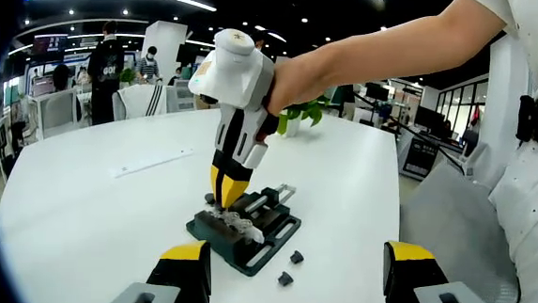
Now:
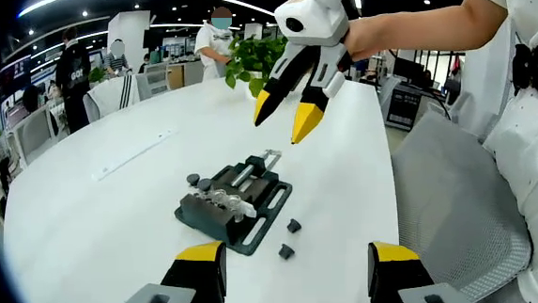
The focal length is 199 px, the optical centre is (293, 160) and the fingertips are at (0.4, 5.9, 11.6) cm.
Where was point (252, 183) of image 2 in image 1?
[264, 212]
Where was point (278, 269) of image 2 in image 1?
[278, 294]
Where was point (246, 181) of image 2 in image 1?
[259, 209]
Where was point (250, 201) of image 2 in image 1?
[260, 228]
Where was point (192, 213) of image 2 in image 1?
[204, 228]
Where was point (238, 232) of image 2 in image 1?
[244, 254]
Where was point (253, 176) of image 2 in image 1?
[266, 206]
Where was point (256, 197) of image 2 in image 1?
[266, 225]
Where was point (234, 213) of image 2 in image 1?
[243, 235]
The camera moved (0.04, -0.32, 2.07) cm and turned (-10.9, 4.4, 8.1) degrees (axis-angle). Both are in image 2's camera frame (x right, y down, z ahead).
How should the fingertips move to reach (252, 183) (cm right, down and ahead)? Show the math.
In image 1: (264, 212)
Lens distortion: small
Without the rotation = (264, 212) rotated by (10.9, -4.4, -8.1) degrees = (254, 178)
Shift in y = 178 - 183 = -5 px, too small to triangulate
Estimated depth: about 30.3 cm
Right of the camera: about -6.4 cm
Down from the camera: about 3.5 cm
From the fingertips = (right, down, depth) - fingertips = (-6.4, 3.5, 30.3) - (0.4, 5.9, 11.6) = (-6.8, -2.4, 18.7) cm
Would the fingertips close on that exact spot? no
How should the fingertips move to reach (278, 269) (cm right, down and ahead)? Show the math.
In image 1: (278, 294)
Lens distortion: too large to triangulate
Estimated depth: about 20.5 cm
Right of the camera: about -1.7 cm
Down from the camera: about 12.6 cm
From the fingertips = (right, down, depth) - fingertips = (-1.7, 12.6, 20.5) - (0.4, 5.9, 11.6) = (-2.1, 6.7, 8.9) cm
Would the fingertips close on that exact spot? no
